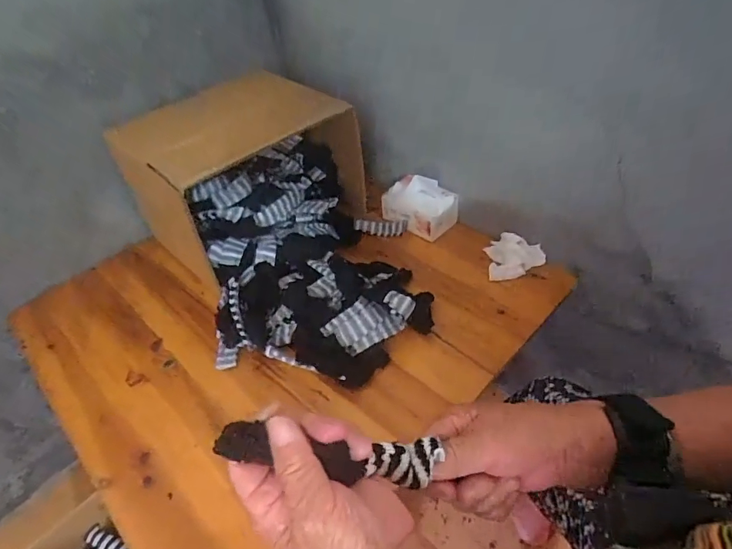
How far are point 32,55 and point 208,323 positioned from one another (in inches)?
19.54

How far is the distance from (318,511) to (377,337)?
1.487 ft

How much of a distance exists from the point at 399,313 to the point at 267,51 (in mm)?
687

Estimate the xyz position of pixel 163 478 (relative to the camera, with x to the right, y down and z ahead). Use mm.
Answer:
(-262, 264, 580)

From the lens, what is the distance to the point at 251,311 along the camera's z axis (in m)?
0.748

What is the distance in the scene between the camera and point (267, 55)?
100.1 cm

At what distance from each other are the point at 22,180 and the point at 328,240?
52.0cm

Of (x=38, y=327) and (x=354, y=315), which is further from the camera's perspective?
(x=38, y=327)

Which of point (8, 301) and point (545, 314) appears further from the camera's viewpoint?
point (8, 301)

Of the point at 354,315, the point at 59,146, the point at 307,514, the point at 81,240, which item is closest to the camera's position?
the point at 307,514

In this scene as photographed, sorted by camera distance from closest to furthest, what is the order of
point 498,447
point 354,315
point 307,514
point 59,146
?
point 307,514 → point 498,447 → point 354,315 → point 59,146

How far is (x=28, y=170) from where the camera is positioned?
0.750 meters

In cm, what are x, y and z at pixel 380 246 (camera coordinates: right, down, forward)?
(2.7, -5.4, 86.3)

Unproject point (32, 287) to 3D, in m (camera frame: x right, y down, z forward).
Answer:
(-0.613, 0.023, 0.824)

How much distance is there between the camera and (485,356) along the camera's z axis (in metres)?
0.679

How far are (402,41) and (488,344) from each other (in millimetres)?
561

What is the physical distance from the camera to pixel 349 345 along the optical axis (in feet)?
2.226

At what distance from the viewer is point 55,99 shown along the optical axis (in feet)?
2.422

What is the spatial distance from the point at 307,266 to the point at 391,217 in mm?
229

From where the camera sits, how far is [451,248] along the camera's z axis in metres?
0.857

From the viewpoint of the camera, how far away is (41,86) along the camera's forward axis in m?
0.721

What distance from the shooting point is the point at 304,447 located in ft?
0.821

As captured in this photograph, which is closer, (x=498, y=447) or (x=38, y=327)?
(x=498, y=447)
